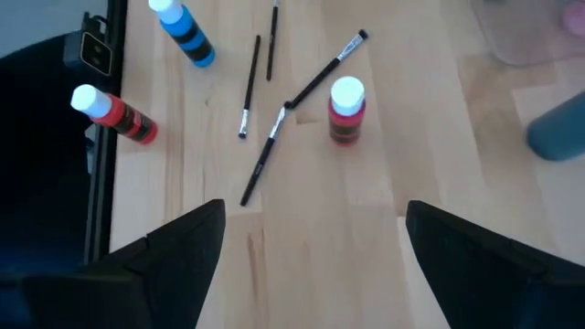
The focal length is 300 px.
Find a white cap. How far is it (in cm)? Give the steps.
Location: (90, 100)
Opposite edges: (85, 114), (97, 88)
Size in the image = √((97 − 85)² + (114 − 88)²) = 29 px
Real size ≈ 2.7 cm
Distance = focal length × real size / size in the image = 300 × 2.7 / 29 = 27.9 cm
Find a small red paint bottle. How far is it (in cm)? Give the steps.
Location: (106, 109)
Opposite edges: (73, 94), (156, 133)
Size in the image = √((156 − 73)² + (133 − 94)²) = 92 px
Real size ≈ 9.8 cm
Distance = focal length × real size / size in the image = 300 × 9.8 / 92 = 32.0 cm
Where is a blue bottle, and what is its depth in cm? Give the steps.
Location: (177, 22)
Opposite edges: (172, 37), (195, 22)
Size in the image = √((195 − 172)² + (37 − 22)²) = 27 px
Real size ≈ 3.0 cm
Distance = focal length × real size / size in the image = 300 × 3.0 / 27 = 33.3 cm
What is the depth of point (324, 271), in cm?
30.5
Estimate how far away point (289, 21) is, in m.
0.38
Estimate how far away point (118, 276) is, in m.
0.06
